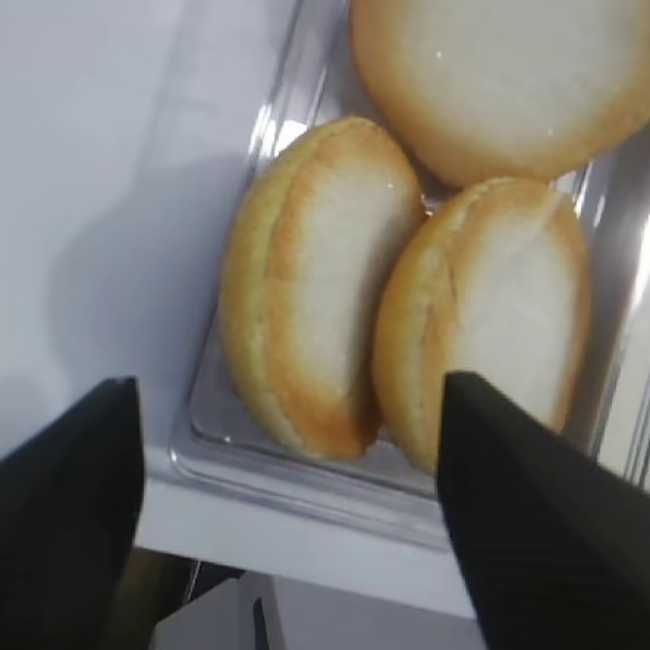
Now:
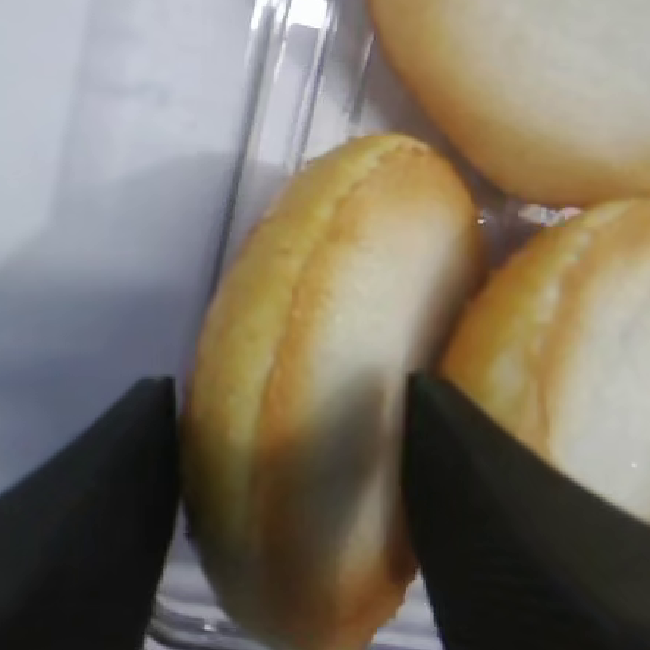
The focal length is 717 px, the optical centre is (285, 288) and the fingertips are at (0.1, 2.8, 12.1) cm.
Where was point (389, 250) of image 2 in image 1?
[356, 183]
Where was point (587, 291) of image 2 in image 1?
[487, 222]
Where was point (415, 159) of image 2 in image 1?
[375, 134]
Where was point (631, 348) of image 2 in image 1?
[520, 271]
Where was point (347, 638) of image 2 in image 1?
[335, 443]
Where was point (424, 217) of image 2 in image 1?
[380, 172]
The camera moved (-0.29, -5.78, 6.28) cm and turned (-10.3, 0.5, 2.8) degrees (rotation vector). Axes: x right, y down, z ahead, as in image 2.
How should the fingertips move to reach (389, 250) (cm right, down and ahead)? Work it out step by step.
Same point in image 1: (356, 183)
Lens distortion: small
With the camera's turn undone = (356, 183) rotated by (10.3, -0.5, -2.8) degrees = (344, 43)
Shift in y = 43 - 250 = -207 px
Pixels from centre = 43 - 288 = -245 px
Depth = (focal length × move down - pixels from centre × move ahead) / shift = (717 × (-5.78) - (-245) × 6.28) / (-207) = (-4144.26 - (-1538.6)) / (-207) = -2605.66 / (-207) = 12.6 cm
Right of the camera = (x - centre x) × depth / focal length = (389 - 285) × 12.6 / 717 = 1.8 cm
Down from the camera = (y - centre y) × depth / focal length = (250 - 288) × 12.6 / 717 = -0.7 cm
Offset = (right, down, depth) - fingertips = (1.8, -0.7, 12.6) - (0.1, 2.8, 12.1) = (1.7, -3.5, 0.5) cm
Between the fingers? no
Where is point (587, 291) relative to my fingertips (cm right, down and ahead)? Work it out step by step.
Same point in image 1: (487, 222)
Lens distortion: small
With the camera's turn undone = (487, 222) rotated by (10.3, -0.5, -2.8) degrees = (480, 79)
Shift in y = 79 - 291 = -212 px
Pixels from centre = 79 - 288 = -209 px
Depth = (focal length × move down - pixels from centre × move ahead) / shift = (717 × (-5.78) - (-209) × 6.28) / (-212) = (-4144.26 - (-1312.52)) / (-212) = -2831.74 / (-212) = 13.4 cm
Right of the camera = (x - centre x) × depth / focal length = (587 - 285) × 13.4 / 717 = 5.6 cm
Down from the camera = (y - centre y) × depth / focal length = (291 - 288) × 13.4 / 717 = 0.1 cm
Offset = (right, down, depth) - fingertips = (5.6, 0.1, 13.4) - (0.1, 2.8, 12.1) = (5.5, -2.7, 1.3) cm
Between the fingers? no
